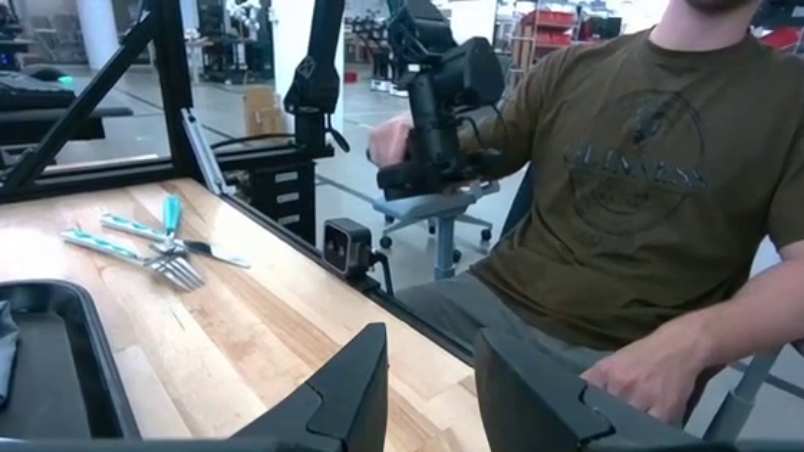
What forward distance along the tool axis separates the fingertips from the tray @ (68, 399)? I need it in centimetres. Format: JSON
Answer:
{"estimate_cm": 16.2}
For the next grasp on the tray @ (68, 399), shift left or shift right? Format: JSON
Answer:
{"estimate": "left"}
